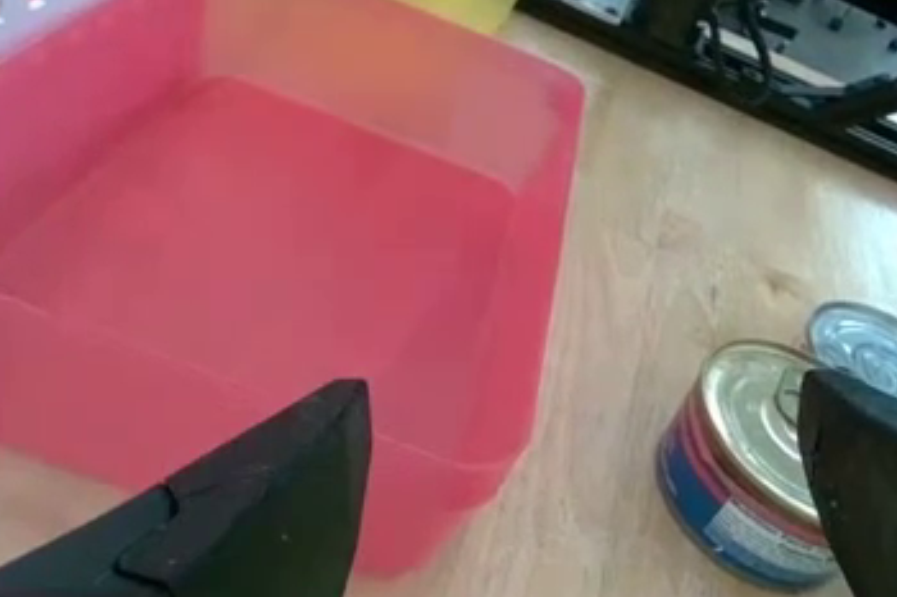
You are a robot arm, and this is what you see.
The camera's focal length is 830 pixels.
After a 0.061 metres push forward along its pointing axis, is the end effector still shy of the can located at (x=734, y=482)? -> Yep
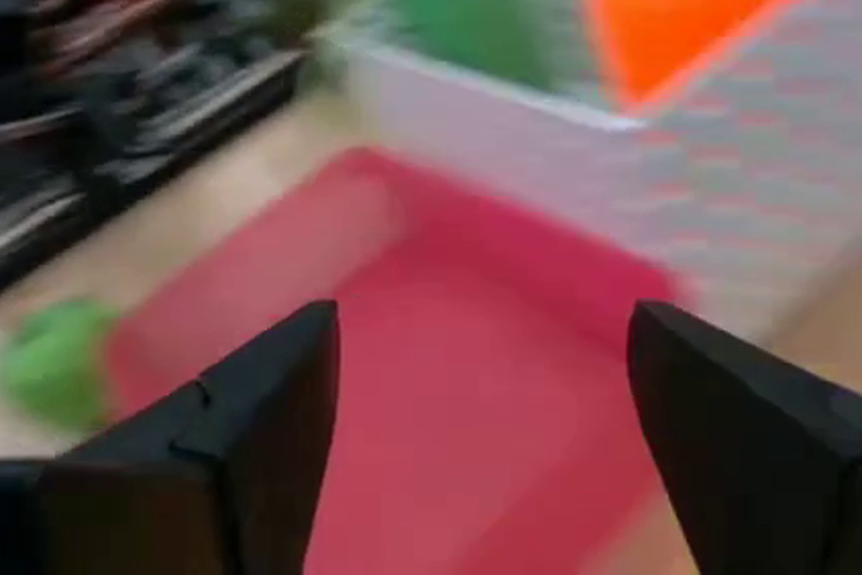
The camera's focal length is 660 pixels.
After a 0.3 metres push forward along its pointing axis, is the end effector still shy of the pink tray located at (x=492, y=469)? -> Nope
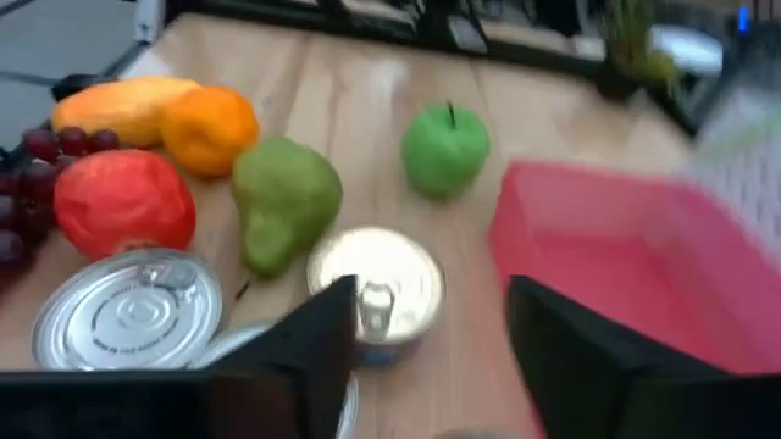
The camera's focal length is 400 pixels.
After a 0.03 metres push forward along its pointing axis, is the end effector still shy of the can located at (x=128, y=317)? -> Yep
